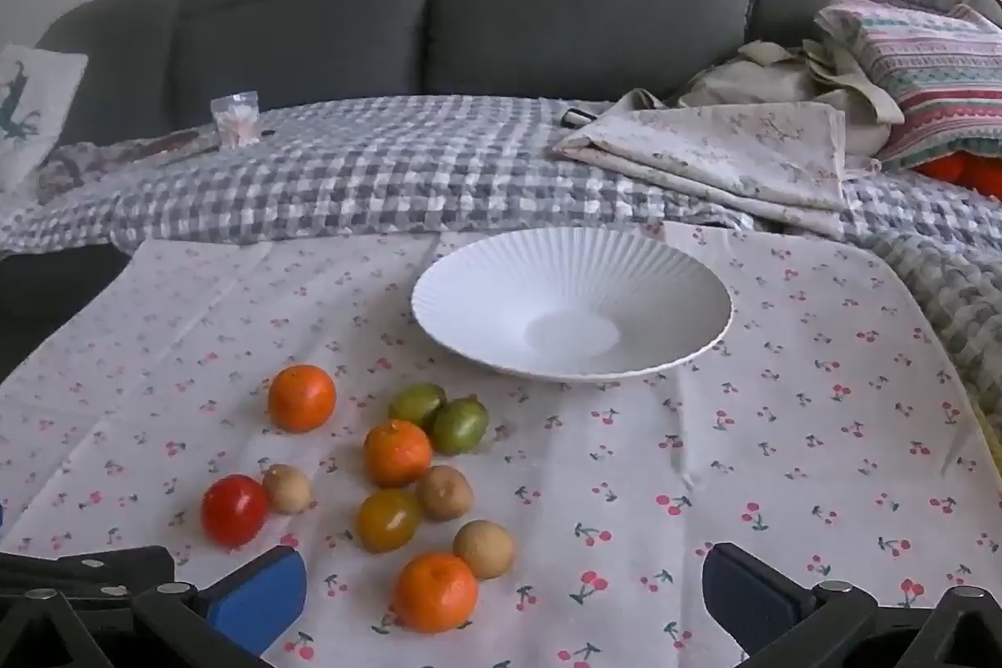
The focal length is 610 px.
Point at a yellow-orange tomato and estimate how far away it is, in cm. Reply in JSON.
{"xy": [387, 519], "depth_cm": 27.8}
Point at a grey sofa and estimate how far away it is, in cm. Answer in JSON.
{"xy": [505, 2], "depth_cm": 91.0}
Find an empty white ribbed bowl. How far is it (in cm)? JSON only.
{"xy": [571, 304], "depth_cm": 45.4}
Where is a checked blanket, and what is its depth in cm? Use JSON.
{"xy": [383, 173], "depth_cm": 60.2}
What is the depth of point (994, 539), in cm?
23.6
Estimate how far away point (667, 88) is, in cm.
88.2
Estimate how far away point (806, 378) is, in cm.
36.9
